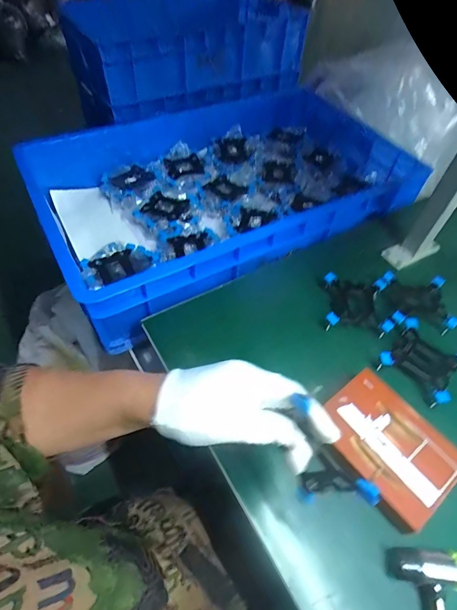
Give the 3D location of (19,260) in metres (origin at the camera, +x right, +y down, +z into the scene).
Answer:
(-0.405, -0.085, 0.702)

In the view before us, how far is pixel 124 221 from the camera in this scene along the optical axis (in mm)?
690

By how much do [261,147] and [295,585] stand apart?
2.445 ft

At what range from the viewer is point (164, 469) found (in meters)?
0.52

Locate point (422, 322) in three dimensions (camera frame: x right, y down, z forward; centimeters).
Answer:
(26.8, 2.5, 50.1)

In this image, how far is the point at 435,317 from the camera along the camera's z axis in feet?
1.66

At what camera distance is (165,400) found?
0.942 ft

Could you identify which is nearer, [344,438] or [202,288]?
[344,438]

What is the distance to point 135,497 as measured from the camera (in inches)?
19.61

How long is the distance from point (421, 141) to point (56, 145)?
2.357ft

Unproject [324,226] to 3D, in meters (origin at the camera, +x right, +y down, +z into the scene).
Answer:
(0.159, -0.130, 0.600)

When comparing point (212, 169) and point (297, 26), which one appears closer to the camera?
point (212, 169)

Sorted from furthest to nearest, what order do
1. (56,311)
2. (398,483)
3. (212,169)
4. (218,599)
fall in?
(56,311) > (212,169) > (218,599) > (398,483)

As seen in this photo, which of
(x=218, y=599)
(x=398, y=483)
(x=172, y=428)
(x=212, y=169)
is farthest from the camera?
(x=212, y=169)

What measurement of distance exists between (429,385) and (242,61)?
993 mm

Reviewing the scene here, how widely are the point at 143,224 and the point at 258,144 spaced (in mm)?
342

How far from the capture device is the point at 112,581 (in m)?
0.26

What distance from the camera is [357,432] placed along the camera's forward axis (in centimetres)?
39.2

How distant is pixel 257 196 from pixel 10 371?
1.687 ft

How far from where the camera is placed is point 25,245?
67.6cm

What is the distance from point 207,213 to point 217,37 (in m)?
0.62

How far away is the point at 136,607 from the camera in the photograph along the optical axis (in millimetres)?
269

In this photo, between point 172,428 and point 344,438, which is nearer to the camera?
point 172,428
